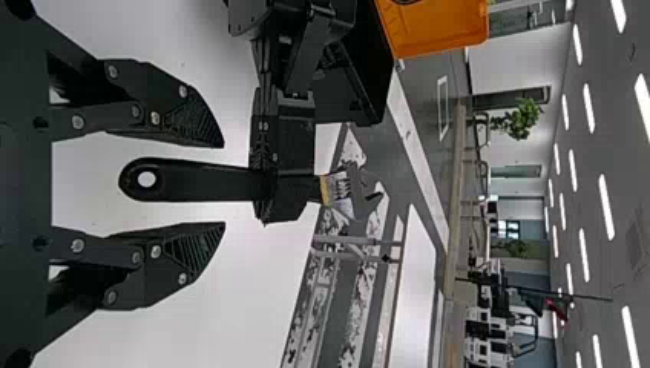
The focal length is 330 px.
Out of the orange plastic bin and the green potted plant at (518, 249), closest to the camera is the orange plastic bin.
